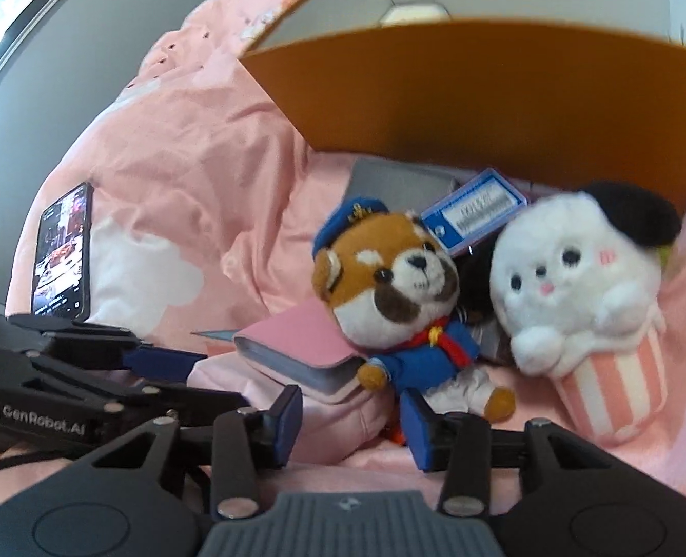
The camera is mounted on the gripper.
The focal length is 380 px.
Question: Any idea how far the spot at pixel [301, 554] is from the spot at pixel [469, 99]? [centimeters] Just the number.
Answer: 22.5

Question: Need depth of the spot at pixel [629, 64] from the camera. [centimeters] Just the number.
Answer: 11.7

Question: Give me the direct distance from the spot at pixel [629, 64] to the spot at pixel [182, 133]. [centimeters] Just the number.
Answer: 34.4

